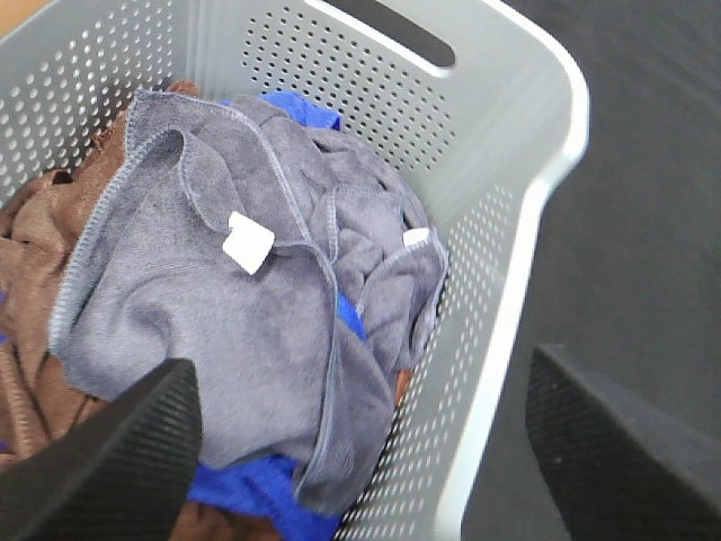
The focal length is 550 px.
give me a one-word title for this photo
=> laundry
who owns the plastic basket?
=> can't tell from the photo
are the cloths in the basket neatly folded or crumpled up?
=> crumpled up
What's the length of the vector from the grey perforated basket at 528,145 to the grey-purple towel at 225,306 (centimetres)?
=> 20.6
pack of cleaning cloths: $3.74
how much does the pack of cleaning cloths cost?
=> $3.74
